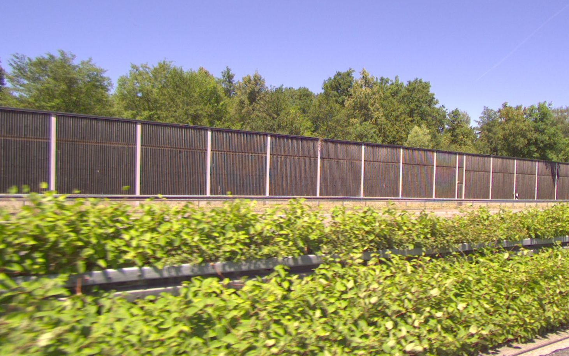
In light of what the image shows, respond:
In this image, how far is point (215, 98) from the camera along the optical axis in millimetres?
44886

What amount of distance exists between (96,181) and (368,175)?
61.7 feet

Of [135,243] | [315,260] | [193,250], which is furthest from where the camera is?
[315,260]

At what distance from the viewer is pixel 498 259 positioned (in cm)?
487

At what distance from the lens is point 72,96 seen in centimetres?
3492

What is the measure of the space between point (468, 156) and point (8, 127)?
34.7 metres

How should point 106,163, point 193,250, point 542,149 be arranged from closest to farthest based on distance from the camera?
point 193,250 < point 106,163 < point 542,149

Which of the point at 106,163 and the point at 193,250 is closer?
the point at 193,250

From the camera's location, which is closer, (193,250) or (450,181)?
(193,250)

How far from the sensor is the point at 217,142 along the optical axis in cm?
2465

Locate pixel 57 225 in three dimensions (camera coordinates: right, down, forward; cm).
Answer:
(-175, 35, 311)

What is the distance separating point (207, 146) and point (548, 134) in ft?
123

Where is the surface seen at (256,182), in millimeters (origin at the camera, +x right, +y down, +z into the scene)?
(-1802, 276, 25794)

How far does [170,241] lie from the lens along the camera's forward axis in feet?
12.1

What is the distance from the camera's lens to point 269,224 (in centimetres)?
408

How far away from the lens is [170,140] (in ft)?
76.6

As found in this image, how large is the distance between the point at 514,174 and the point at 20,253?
4422 centimetres

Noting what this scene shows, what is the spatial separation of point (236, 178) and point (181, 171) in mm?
3438

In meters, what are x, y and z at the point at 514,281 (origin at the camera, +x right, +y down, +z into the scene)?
(2.62, 1.13, 4.15)

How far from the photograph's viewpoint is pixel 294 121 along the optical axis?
42469 mm

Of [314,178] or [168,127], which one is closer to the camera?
[168,127]

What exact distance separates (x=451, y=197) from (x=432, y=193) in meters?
2.14

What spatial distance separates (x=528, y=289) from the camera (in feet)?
13.7
